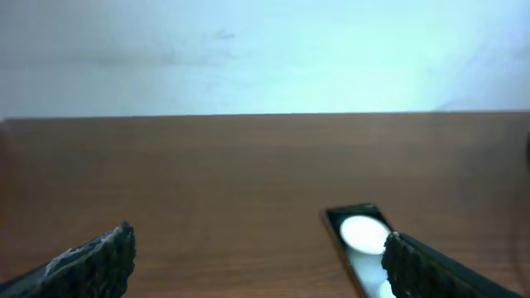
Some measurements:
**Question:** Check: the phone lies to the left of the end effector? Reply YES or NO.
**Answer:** NO

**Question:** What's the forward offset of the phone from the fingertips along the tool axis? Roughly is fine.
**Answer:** 177 millimetres

